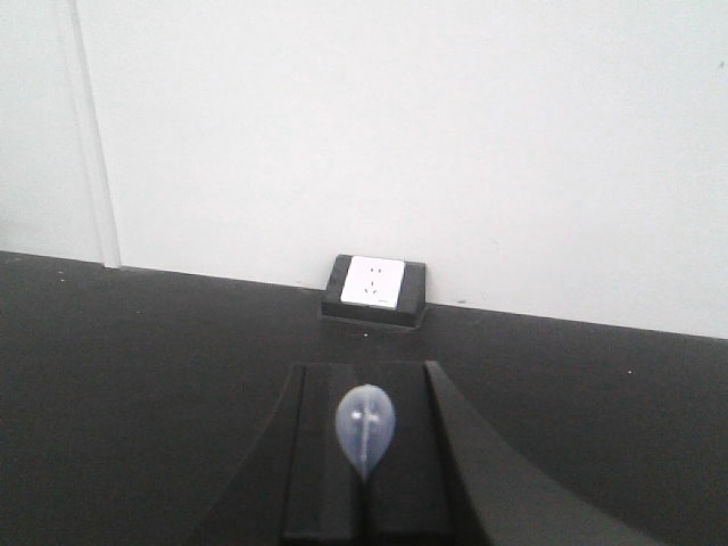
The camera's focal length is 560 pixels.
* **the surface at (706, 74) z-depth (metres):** 0.693
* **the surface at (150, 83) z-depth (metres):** 0.895
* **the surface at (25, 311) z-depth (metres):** 0.862
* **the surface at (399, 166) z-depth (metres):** 0.836
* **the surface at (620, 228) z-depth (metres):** 0.784
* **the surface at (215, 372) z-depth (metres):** 0.703
